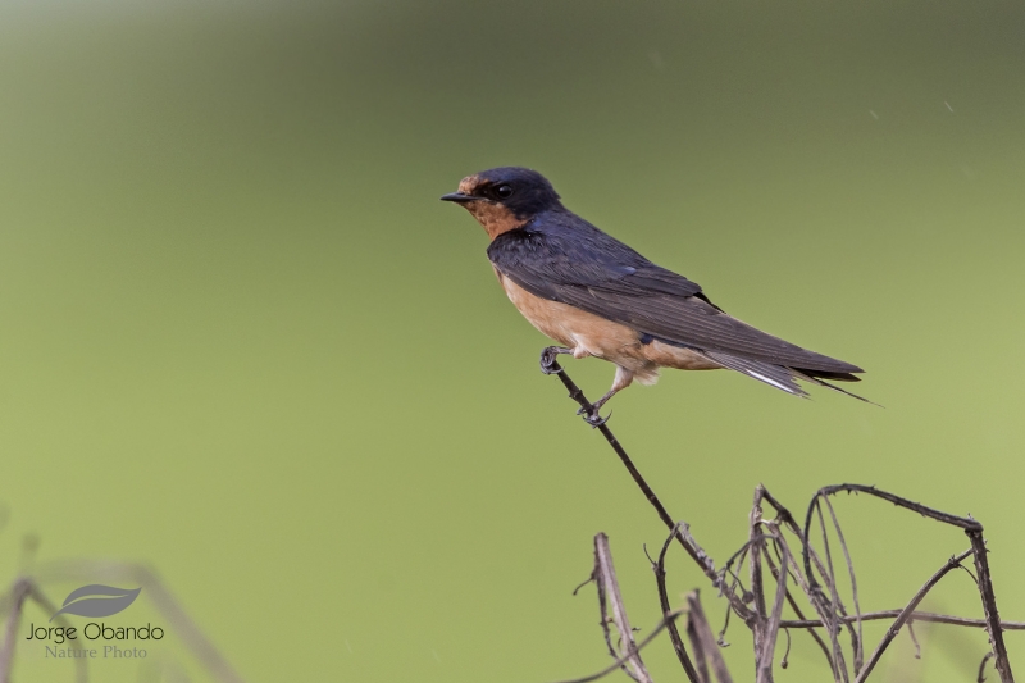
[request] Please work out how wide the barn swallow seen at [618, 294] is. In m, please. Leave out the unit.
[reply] 0.059
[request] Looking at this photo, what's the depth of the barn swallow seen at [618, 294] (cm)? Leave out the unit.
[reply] 54.0
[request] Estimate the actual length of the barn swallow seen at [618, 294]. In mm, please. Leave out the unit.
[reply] 160
